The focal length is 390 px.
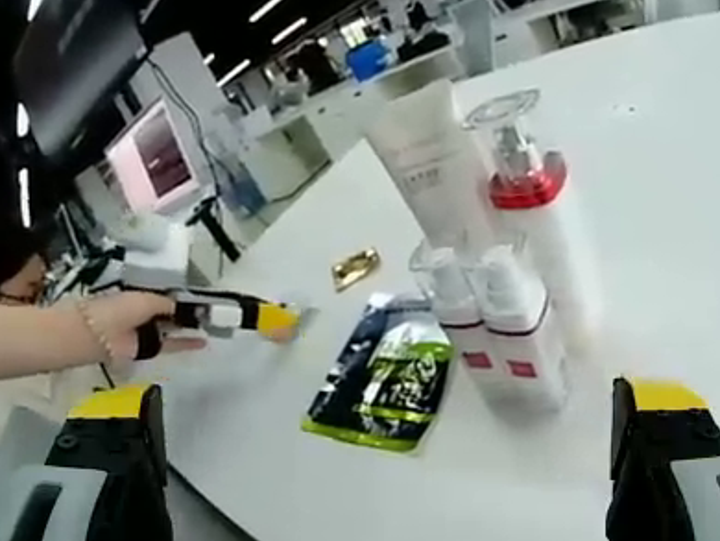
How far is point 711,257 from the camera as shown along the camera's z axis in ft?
0.666

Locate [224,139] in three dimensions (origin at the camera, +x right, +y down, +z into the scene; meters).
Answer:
(-1.407, -1.298, 3.680)

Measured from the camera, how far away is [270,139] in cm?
370.6

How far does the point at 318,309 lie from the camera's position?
459 mm

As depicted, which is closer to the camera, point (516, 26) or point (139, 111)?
point (139, 111)

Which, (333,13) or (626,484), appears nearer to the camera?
(626,484)

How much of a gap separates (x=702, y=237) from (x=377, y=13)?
572.4 cm

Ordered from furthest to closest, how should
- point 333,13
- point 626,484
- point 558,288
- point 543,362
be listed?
1. point 333,13
2. point 558,288
3. point 543,362
4. point 626,484

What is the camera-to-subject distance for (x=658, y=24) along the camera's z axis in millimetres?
641

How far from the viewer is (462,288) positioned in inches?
7.22

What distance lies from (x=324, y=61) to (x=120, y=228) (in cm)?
483.6

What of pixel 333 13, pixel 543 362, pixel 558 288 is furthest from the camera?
pixel 333 13

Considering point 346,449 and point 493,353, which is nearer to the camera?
point 493,353

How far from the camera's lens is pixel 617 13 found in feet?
6.663

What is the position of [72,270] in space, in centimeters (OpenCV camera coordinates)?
(-118.9, 4.6, 130.9)

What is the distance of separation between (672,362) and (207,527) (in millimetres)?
363

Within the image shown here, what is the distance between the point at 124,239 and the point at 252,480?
243 millimetres

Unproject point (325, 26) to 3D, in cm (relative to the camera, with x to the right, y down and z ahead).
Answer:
(-53.7, -341.9, 476.9)

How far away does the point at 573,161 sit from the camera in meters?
0.411

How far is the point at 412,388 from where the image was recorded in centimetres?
28.7

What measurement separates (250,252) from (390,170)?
0.601 m

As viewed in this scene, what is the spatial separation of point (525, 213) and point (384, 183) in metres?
0.518

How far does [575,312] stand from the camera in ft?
0.690
